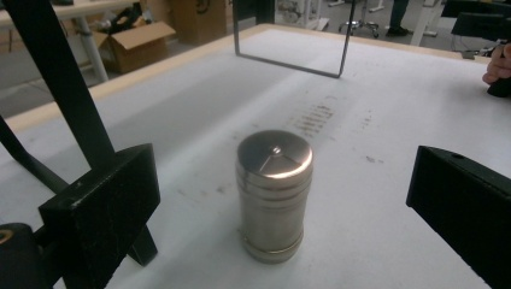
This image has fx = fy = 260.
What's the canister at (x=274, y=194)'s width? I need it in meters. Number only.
0.035
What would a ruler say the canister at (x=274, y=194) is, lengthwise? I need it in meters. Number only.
0.084
